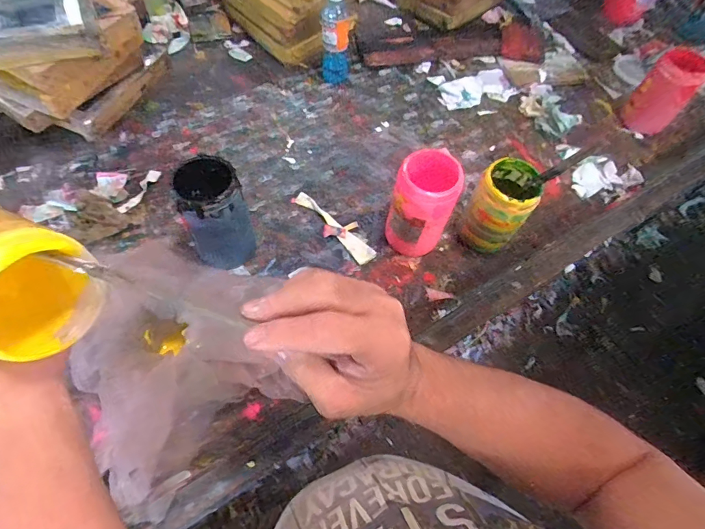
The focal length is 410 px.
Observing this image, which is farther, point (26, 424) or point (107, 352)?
point (107, 352)

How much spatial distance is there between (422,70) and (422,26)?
0.653 ft

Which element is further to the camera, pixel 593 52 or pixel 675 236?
pixel 675 236

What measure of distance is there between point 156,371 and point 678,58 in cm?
103.6

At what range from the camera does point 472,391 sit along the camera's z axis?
32.5cm

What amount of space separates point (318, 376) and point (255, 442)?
0.358 m

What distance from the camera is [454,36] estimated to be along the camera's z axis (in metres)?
1.047

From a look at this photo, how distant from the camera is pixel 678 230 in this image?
2189 millimetres

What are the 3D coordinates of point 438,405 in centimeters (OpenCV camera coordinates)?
(6.7, 11.0, 32.0)

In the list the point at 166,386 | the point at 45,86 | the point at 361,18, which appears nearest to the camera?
the point at 166,386

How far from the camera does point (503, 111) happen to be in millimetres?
916

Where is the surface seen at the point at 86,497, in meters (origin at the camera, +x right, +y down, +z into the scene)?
(-0.202, 0.177, 0.311)

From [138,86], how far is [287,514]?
873mm

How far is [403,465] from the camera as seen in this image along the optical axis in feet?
1.498

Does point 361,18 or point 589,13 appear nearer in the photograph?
point 361,18

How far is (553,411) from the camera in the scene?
1.146 feet

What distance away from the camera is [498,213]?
62.1cm

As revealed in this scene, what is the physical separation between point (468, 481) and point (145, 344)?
1.398ft

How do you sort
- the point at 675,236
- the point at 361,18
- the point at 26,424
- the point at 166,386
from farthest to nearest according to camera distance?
the point at 675,236, the point at 361,18, the point at 166,386, the point at 26,424

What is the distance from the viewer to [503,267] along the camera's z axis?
706mm

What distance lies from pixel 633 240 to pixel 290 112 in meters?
1.862

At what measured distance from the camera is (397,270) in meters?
0.699

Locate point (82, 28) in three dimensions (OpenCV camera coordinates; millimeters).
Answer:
(-436, -382, 660)
